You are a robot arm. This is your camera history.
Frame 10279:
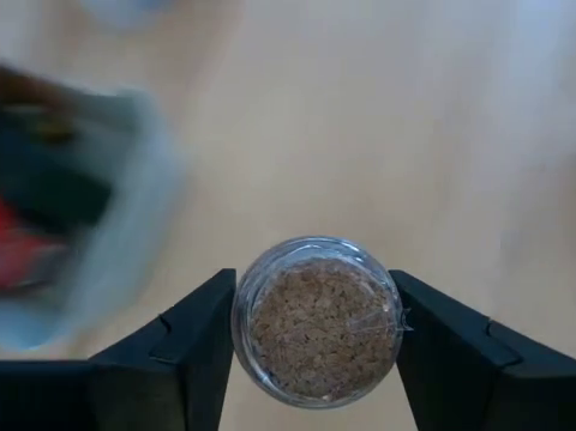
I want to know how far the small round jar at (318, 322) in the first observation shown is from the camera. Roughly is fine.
Approx. 8cm
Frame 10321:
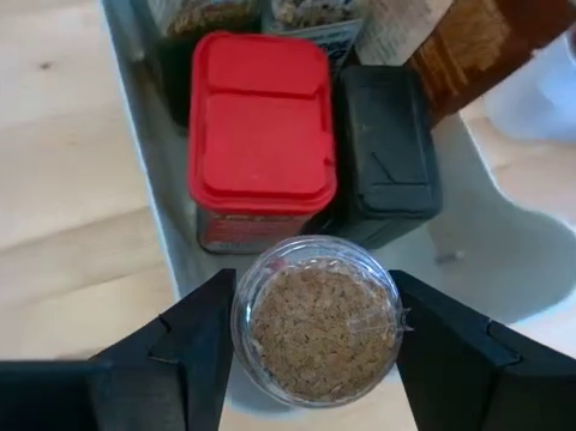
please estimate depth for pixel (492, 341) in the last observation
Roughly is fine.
Approx. 7cm
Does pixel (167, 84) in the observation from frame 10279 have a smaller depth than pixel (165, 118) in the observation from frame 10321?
No
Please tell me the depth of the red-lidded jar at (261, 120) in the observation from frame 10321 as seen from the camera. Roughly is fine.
Approx. 13cm
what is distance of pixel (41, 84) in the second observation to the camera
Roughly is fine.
Approx. 21cm
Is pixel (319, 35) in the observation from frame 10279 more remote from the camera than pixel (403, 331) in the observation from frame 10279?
Yes
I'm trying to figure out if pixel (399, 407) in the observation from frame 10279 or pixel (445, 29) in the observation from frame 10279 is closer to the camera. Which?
Pixel (399, 407) in the observation from frame 10279
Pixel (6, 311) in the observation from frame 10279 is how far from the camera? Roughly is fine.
Approx. 20cm
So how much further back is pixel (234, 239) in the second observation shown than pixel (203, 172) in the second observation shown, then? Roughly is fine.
Approx. 4cm
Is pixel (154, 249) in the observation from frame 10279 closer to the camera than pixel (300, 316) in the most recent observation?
No
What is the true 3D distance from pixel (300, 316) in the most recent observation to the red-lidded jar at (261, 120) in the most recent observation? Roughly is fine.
Approx. 7cm
